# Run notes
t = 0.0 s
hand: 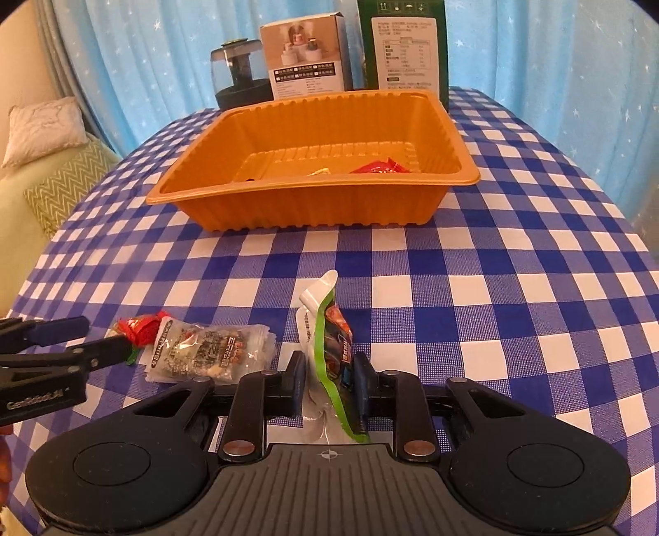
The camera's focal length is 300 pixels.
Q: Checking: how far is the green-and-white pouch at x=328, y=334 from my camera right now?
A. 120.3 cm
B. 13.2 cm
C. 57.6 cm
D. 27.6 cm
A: B
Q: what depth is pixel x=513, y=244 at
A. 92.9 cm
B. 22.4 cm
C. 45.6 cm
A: B
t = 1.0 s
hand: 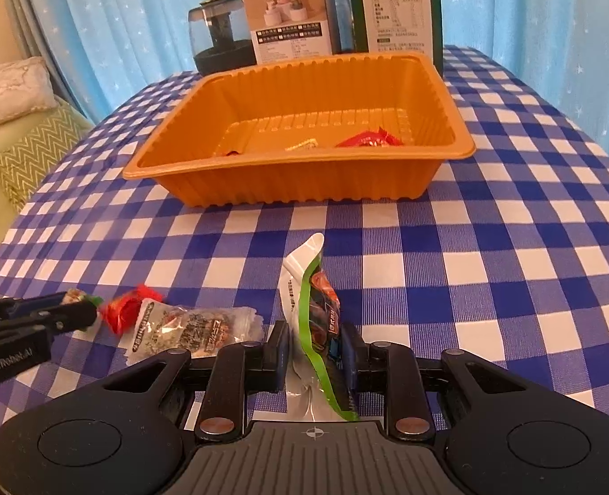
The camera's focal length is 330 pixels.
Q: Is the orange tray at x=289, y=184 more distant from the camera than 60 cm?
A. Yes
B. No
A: B
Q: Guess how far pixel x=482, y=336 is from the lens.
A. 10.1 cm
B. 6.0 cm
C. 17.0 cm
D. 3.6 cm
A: C
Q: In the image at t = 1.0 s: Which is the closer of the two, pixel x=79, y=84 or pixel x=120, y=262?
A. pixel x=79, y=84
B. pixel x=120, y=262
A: B
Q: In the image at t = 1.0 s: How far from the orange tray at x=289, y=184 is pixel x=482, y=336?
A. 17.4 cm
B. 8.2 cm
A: A
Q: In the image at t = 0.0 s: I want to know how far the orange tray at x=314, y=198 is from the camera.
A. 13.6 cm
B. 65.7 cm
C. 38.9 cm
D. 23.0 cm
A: D
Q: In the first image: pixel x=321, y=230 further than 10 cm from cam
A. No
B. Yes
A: B
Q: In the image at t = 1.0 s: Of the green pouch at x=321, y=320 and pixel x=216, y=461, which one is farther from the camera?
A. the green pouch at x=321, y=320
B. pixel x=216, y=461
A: A
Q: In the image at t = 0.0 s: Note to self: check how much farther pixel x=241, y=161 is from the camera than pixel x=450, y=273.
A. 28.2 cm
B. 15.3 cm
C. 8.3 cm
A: B
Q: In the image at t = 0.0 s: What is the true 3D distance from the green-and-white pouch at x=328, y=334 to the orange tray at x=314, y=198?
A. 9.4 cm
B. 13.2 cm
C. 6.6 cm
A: B
